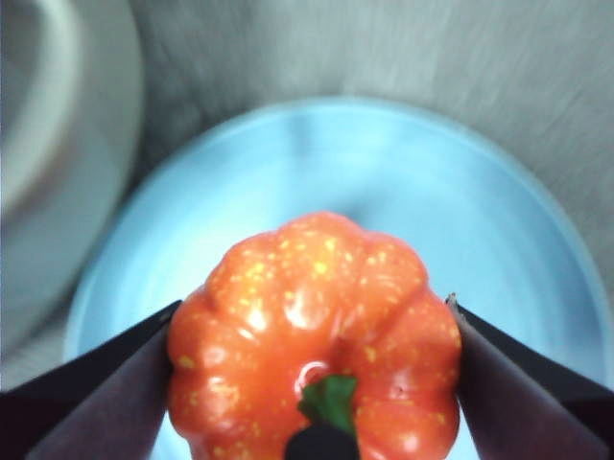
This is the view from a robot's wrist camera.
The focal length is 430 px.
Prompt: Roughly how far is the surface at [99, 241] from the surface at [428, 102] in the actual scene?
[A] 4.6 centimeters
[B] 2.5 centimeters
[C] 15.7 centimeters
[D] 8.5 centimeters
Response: C

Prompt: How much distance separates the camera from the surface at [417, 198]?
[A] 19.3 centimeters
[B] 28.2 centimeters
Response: A

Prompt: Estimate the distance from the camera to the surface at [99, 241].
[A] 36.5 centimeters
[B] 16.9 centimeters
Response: B

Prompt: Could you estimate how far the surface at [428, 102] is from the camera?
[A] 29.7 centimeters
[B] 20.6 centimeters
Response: B

